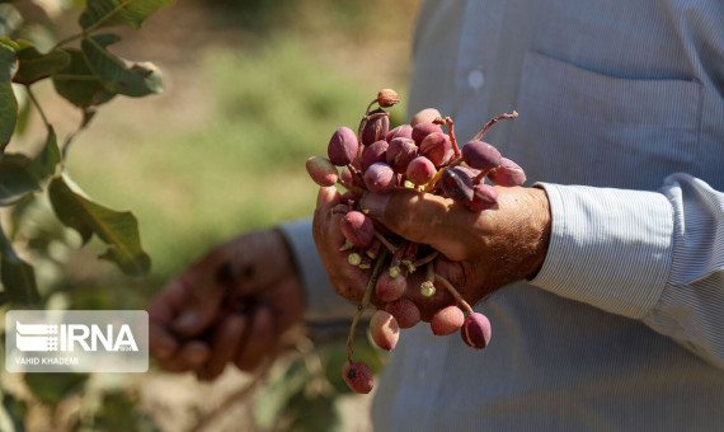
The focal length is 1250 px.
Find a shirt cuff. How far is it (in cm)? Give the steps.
Location: (607, 247)
Edge pixels: (536, 184), (664, 285)
Size in the image = √((664 - 536)² + (285 - 184)²) = 163 px
Real size ≈ 9.3 cm
Depth = focal length · real size / size in the image = 1250 · 9.3 / 163 = 71.3 cm
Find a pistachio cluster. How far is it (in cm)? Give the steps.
Location: (398, 254)
Edge pixels: (367, 391), (395, 92)
Size in the image = √((395 - 367)² + (391 - 92)²) = 300 px
Real size ≈ 15.6 cm
Depth = focal length · real size / size in the image = 1250 · 15.6 / 300 = 65.0 cm
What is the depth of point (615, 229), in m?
0.712
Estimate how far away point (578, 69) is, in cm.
79.6
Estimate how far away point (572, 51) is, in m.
0.801
